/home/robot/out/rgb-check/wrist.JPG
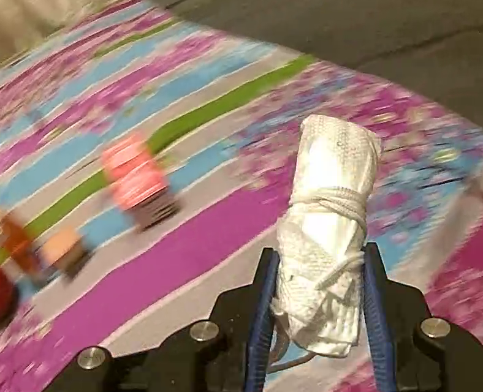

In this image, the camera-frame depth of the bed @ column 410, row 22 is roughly 63.5 centimetres.
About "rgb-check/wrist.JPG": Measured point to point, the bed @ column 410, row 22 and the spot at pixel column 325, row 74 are 26.5 centimetres apart.
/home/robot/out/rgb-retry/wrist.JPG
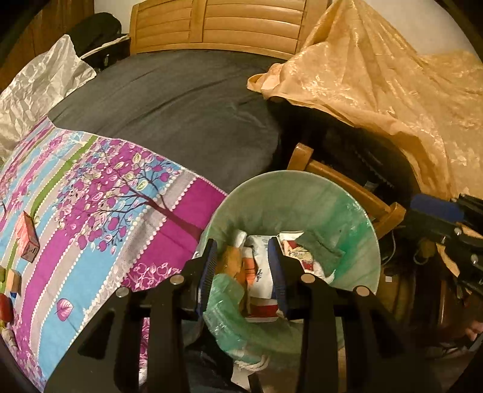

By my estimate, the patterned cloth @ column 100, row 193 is 28.6 centimetres from the camera.
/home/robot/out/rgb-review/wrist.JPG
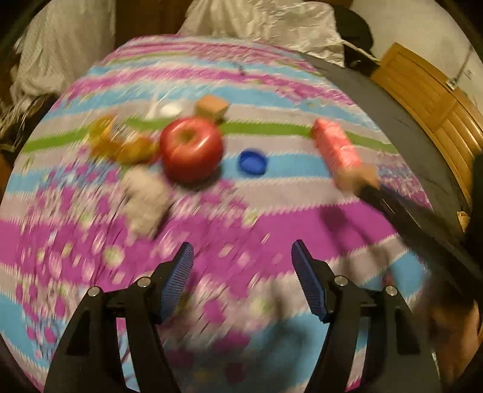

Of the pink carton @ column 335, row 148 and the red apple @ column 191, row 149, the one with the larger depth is the pink carton.
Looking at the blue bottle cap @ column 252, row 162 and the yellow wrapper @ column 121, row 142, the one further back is the blue bottle cap.
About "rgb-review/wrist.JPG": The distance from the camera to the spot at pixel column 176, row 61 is 42.5 centimetres.
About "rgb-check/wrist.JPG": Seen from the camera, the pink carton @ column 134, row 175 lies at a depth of 42.5 centimetres.
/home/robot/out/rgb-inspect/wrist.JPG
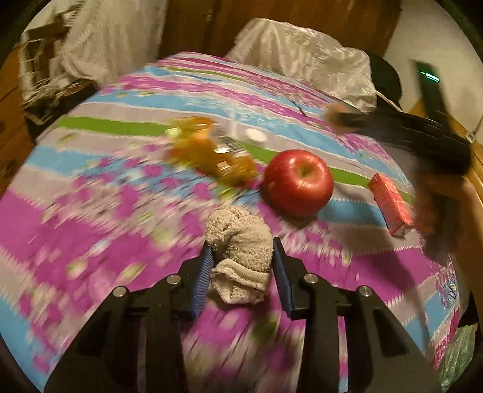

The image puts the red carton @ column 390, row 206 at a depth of 25.8 centimetres.
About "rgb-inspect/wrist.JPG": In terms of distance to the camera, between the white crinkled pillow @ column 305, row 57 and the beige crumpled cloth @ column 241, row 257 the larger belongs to the white crinkled pillow.
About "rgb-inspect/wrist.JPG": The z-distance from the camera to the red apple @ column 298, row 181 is 17.9 centimetres.
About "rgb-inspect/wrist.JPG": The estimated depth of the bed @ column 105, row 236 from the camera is 12.5 centimetres.
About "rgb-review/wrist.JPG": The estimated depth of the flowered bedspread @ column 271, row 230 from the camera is 19.5 centimetres.
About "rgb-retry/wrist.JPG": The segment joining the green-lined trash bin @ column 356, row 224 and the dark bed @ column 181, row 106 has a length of 51.5 centimetres.
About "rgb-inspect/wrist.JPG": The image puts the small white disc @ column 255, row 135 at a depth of 29.4 centimetres.
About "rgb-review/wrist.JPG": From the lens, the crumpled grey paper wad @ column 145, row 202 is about 14.6 centimetres away.
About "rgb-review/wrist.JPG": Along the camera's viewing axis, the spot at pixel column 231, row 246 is 17.5 centimetres out.
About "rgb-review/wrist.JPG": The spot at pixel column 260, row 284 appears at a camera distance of 15.6 centimetres.
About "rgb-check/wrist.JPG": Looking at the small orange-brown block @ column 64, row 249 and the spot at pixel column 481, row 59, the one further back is the spot at pixel column 481, row 59.
